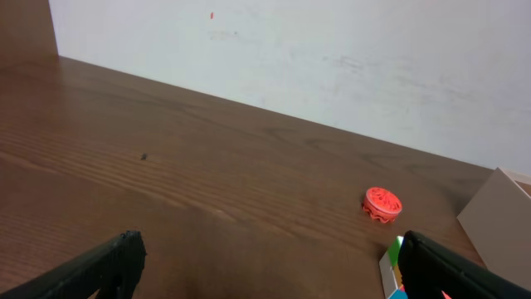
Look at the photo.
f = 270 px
1. What's the approach distance from the fingertips to the orange round toy near (382, 204)? Answer in a sentence.
The gripper's remaining advance to be level with the orange round toy near (382, 204) is 234 mm.
2. To grab the orange round toy near (382, 204), do I steer left or right? Answer in a sentence.
To reach the orange round toy near (382, 204), the hand has to go right.
